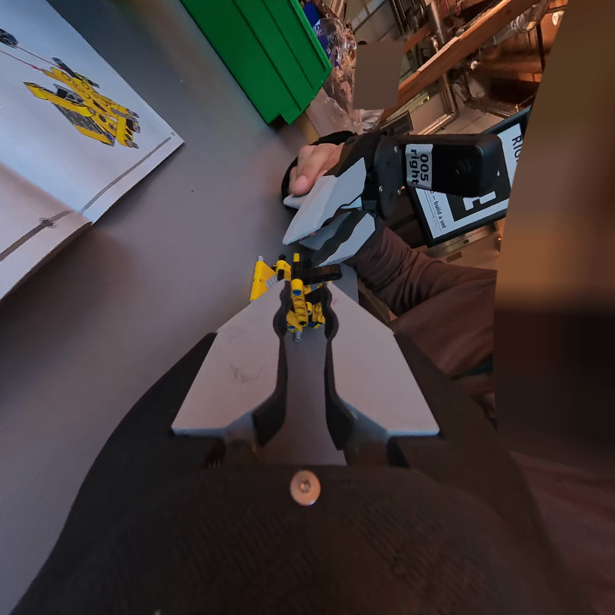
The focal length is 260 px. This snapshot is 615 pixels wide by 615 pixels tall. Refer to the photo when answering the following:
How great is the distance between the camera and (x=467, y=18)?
174.21 inches

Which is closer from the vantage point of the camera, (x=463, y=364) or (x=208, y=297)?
(x=208, y=297)

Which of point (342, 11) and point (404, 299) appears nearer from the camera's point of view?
point (404, 299)

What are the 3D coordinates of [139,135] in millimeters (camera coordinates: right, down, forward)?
(-104, -106, 159)

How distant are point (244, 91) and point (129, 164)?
11.37 inches

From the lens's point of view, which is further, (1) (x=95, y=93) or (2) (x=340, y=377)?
(1) (x=95, y=93)

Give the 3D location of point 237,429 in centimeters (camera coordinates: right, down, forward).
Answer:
(-1.8, 3.0, 6.5)

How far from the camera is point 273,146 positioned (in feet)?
1.158

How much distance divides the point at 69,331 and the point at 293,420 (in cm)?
12.9

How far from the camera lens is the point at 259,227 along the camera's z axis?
23.8 centimetres

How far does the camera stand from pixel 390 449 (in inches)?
2.46

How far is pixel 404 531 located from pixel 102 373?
0.362 feet

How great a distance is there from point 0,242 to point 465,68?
7325mm

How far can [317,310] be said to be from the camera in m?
0.180

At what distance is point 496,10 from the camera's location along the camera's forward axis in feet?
8.053

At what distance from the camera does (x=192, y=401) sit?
0.070 metres

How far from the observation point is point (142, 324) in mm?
118
